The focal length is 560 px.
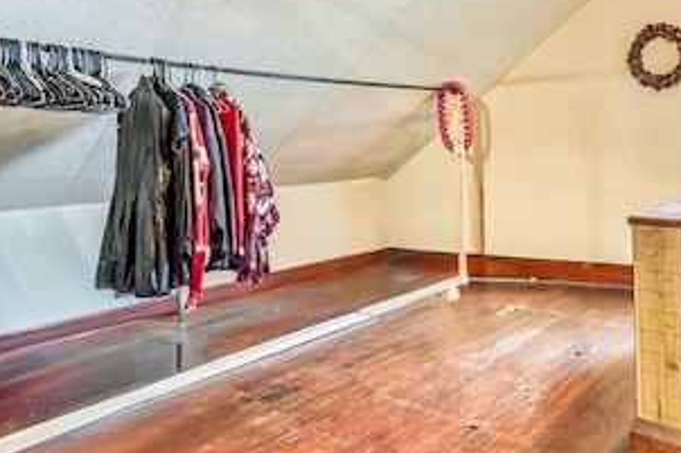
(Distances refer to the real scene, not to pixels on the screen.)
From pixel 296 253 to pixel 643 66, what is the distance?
3038 mm

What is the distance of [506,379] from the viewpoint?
8.52 ft

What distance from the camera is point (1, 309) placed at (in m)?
3.31

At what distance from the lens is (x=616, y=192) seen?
396cm

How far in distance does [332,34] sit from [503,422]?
2167mm

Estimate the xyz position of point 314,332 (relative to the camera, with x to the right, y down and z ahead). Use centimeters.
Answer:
(-11, 56, 327)

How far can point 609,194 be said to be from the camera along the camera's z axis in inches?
157

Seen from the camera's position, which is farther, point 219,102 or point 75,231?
point 75,231

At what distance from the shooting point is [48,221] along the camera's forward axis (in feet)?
11.5

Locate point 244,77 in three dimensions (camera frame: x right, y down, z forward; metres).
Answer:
(-0.51, -0.85, 3.17)

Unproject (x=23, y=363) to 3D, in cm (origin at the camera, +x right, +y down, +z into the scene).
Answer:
(-154, 65, 321)

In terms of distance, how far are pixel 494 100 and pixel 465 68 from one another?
549mm

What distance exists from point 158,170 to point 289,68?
1140mm

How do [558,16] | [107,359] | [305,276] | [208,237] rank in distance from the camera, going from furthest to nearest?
[305,276] → [558,16] → [107,359] → [208,237]

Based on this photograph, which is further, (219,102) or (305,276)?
(305,276)

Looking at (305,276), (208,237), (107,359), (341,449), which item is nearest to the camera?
(341,449)

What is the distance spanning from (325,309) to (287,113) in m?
1.32

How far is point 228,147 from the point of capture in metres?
2.71

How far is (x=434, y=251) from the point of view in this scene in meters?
5.19

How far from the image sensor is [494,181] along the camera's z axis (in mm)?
4588

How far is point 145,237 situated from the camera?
8.23 feet

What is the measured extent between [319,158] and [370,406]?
7.88 feet
